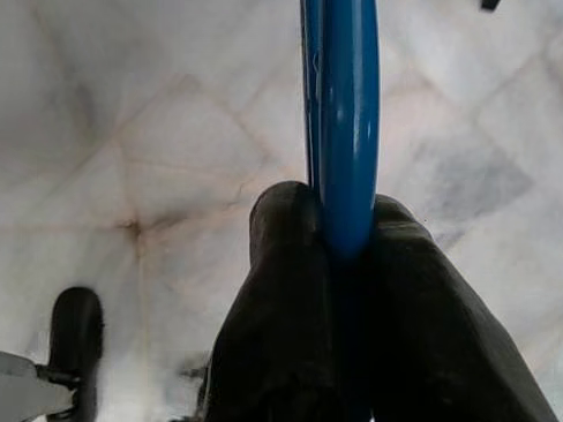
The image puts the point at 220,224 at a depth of 0.671 meters.
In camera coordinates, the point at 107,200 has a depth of 0.646 meters.
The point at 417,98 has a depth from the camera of 0.736 meters.
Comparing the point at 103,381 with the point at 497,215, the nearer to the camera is the point at 103,381.
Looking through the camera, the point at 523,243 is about 0.757 meters away.
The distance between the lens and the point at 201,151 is 0.671 meters.
